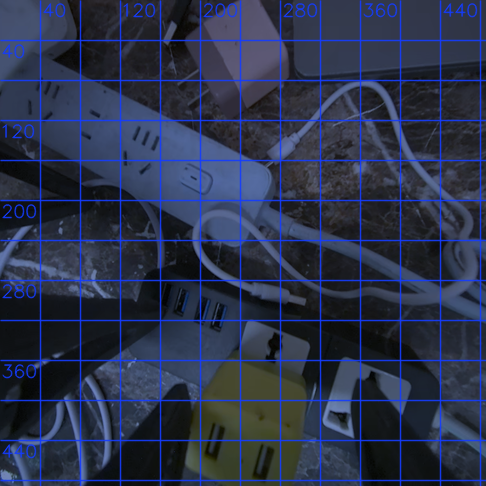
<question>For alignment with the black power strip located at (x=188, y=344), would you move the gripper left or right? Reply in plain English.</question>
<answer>Left, judging by the image.</answer>
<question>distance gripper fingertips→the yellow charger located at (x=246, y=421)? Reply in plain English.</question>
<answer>It measures 0.5 in.</answer>
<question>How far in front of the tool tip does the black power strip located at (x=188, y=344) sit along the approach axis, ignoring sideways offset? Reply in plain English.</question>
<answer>Around 1.7 in forward.</answer>
